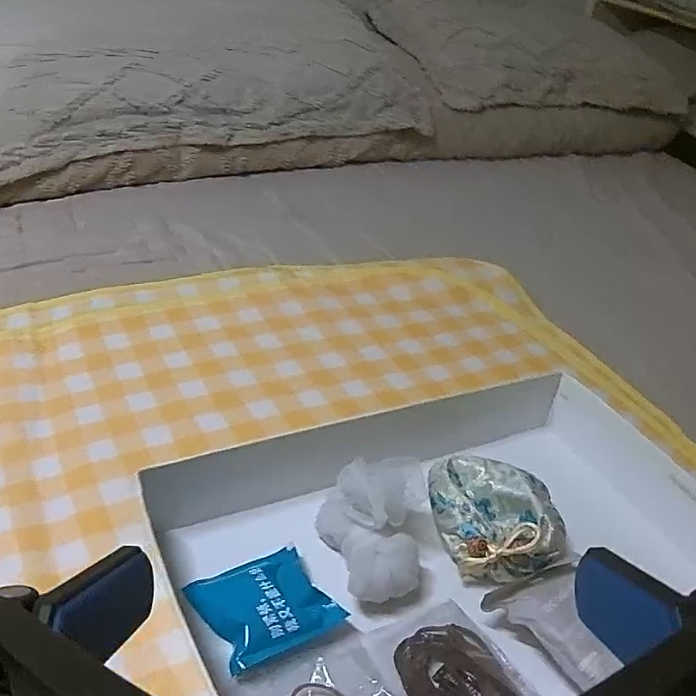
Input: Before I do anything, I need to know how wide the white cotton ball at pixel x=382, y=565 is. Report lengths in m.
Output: 0.038
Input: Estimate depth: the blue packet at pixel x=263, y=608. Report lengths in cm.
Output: 29.9
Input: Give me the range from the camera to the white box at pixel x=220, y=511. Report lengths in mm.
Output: 361
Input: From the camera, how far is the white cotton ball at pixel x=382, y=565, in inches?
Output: 12.6
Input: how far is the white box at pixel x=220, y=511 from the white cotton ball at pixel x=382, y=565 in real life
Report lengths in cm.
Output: 10.3
